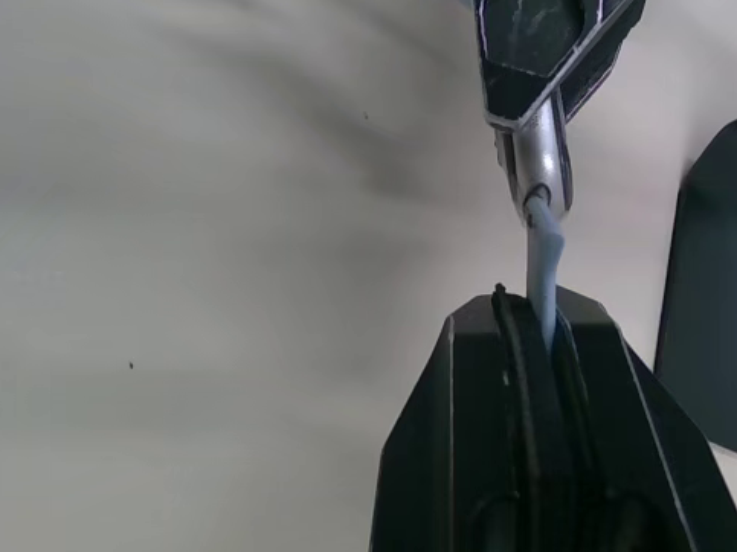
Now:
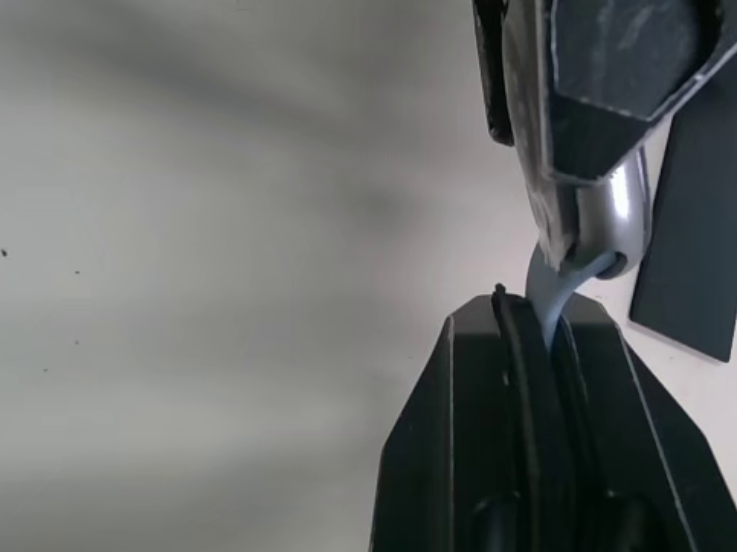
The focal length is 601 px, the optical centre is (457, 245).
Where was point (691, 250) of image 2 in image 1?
[701, 348]
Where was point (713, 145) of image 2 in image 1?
[712, 252]
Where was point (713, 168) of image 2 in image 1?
[714, 273]
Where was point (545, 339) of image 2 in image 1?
on the gripper
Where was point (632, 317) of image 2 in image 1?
hidden
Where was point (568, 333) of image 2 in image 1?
on the gripper
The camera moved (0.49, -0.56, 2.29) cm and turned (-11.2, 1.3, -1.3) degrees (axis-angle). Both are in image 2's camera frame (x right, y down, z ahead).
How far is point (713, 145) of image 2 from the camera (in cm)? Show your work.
Same point in image 1: (712, 252)
Lens distortion: small
Without the rotation = (712, 252) rotated by (11.2, -1.3, 1.3) degrees = (701, 139)
Parallax in x = 701 - 713 = -12 px
Pixels from centre = 701 - 457 = 244 px
Depth = (focal length * move right - pixels from centre * move ahead) / parallax = (601 * 0.49 - 244 * 2.29) / (-12) = (294.49 - 558.76) / (-12) = -264.27 / (-12) = 22.0 cm
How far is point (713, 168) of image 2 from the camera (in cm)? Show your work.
Same point in image 1: (714, 273)
Lens distortion: small
Without the rotation = (714, 273) rotated by (11.2, -1.3, 1.3) degrees = (701, 161)
Parallax in x = 701 - 713 = -12 px
Pixels from centre = 701 - 457 = 244 px
Depth = (focal length * move right - pixels from centre * move ahead) / parallax = (601 * 0.49 - 244 * 2.29) / (-12) = (294.49 - 558.76) / (-12) = -264.27 / (-12) = 22.0 cm
